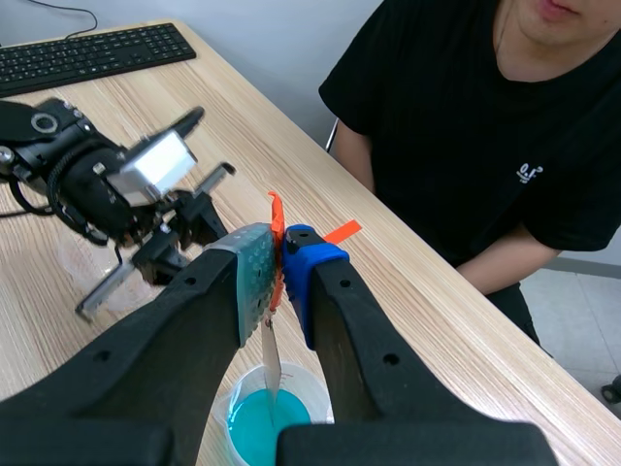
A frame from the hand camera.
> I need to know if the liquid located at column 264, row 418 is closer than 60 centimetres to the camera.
Yes.
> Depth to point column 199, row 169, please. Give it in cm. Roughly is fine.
Depth: 58 centimetres.
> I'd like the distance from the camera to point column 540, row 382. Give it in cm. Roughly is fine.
47 centimetres.
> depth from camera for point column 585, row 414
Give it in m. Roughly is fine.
Point column 585, row 414 sits about 0.45 metres away.
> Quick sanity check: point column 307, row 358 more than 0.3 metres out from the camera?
Yes.
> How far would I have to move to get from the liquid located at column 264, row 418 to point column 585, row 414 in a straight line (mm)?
Straight line: 387 millimetres.
